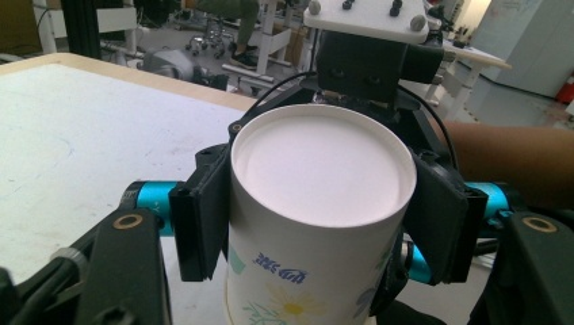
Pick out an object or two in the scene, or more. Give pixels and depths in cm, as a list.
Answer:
- cup [318, 203]: 7.0 cm

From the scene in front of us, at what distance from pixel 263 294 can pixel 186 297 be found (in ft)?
0.491

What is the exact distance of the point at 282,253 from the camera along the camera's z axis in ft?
0.224

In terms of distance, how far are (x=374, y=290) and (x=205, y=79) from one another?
1993 mm

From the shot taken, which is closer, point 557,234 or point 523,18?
point 557,234

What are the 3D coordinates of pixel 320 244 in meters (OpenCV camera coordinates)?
(0.007, 0.018, 0.064)

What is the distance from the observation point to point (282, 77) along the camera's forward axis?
281.8 cm

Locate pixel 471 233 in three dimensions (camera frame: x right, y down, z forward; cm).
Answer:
(4.5, 1.8, 7.1)

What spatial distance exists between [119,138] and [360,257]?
1.150 feet

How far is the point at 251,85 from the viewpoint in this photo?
95.80 inches

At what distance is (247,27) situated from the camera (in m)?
2.879

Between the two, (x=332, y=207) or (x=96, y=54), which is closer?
(x=332, y=207)

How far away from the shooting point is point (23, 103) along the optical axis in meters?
0.361

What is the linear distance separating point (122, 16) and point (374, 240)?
8.710ft

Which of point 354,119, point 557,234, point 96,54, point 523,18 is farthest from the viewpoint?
point 523,18

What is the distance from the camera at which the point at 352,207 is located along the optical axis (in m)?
0.069

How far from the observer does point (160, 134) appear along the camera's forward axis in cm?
37.0

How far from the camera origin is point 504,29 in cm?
425.7
